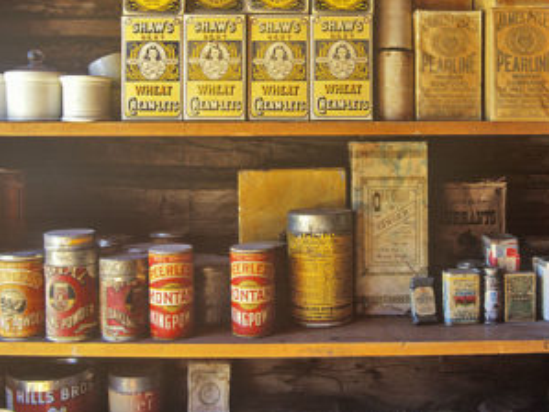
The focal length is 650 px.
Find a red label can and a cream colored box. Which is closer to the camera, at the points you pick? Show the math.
Red label can: at (171, 291), depth: about 89.7 cm
Cream colored box: at (388, 221), depth: about 98.9 cm
Comparison: 89.7 < 98.9
Closer to the camera: red label can
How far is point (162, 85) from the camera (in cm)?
92.4
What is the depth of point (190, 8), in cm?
93.1
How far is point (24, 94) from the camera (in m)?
0.918
